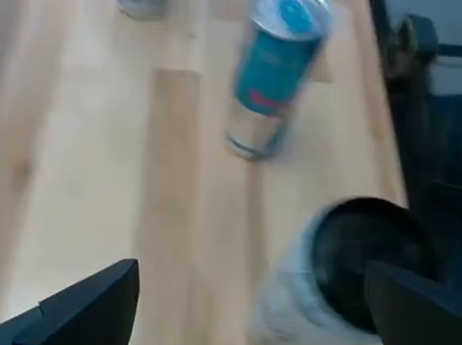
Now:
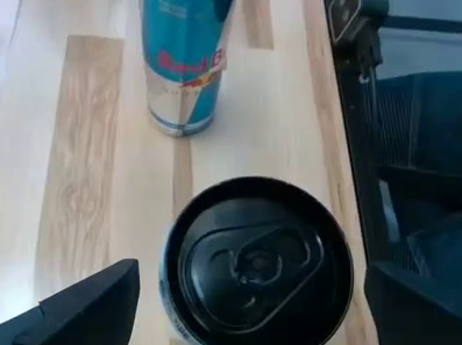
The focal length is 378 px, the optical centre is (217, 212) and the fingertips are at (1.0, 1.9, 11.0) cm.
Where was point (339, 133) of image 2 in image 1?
[391, 157]
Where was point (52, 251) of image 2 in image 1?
[146, 248]
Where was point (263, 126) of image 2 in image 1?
[323, 150]
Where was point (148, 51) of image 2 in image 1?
[240, 89]
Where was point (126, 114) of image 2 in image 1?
[204, 138]
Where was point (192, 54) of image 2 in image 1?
[282, 93]
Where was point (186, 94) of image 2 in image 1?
[264, 124]
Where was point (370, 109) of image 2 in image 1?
[421, 136]
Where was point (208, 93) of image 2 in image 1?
[282, 123]
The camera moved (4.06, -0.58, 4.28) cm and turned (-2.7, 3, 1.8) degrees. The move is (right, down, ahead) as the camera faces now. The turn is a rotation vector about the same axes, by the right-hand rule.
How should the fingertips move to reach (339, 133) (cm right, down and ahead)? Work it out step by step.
In image 1: (391, 157)
Lens distortion: small
With the camera's turn undone = (391, 157) rotated by (2.7, -3, -1.8) degrees = (367, 135)
Parallax in x = 367 − 339 = 28 px
Pixels from centre = 367 − 217 = 150 px
Depth = (focal length × move right − pixels from centre × move ahead) / parallax = (378 × 4.06 − 150 × 4.28) / 28 = (1534.68 − 642) / 28 = 892.68 / 28 = 31.9 cm
Right of the camera = (x − centre x) × depth / focal length = (339 − 217) × 31.9 / 378 = 10.3 cm
Down from the camera = (y − centre y) × depth / focal length = (133 − 212) × 31.9 / 378 = -6.7 cm
From the fingertips = (right, down, depth) − fingertips = (10.3, -6.7, 31.9) − (1.0, 1.9, 11.0) = (9.3, -8.6, 20.9) cm
Would the fingertips close on that exact spot? no
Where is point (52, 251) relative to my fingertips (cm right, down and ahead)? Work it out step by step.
In image 1: (146, 248)
Lens distortion: small
With the camera's turn undone = (146, 248) rotated by (2.7, -3, -1.8) degrees = (126, 233)
Parallax in x = 126 − 52 = 74 px
Pixels from centre = 126 − 217 = -91 px
Depth = (focal length × move right − pixels from centre × move ahead) / parallax = (378 × 4.06 − (-91) × 4.28) / 74 = (1534.68 − (-389.48)) / 74 = 1924.16 / 74 = 26.0 cm
Right of the camera = (x − centre x) × depth / focal length = (52 − 217) × 26.0 / 378 = -11.3 cm
Down from the camera = (y − centre y) × depth / focal length = (251 − 212) × 26.0 / 378 = 2.7 cm
From the fingertips = (right, down, depth) − fingertips = (-11.3, 2.7, 26.0) − (1.0, 1.9, 11.0) = (-12.3, 0.8, 15.0) cm
Would the fingertips close on that exact spot? no
